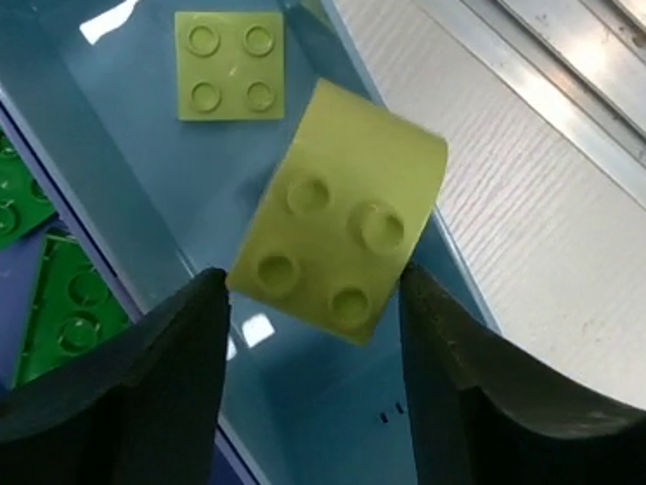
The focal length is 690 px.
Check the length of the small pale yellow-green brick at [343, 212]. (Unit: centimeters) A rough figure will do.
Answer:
~4 centimeters.
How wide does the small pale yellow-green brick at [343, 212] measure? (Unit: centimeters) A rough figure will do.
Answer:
~3 centimeters.
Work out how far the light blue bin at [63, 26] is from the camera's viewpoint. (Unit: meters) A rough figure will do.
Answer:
~0.21 meters.
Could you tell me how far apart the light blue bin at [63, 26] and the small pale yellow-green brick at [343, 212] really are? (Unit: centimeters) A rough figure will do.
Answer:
~13 centimeters.
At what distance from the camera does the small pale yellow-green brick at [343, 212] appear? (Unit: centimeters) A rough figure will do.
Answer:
~13 centimeters.
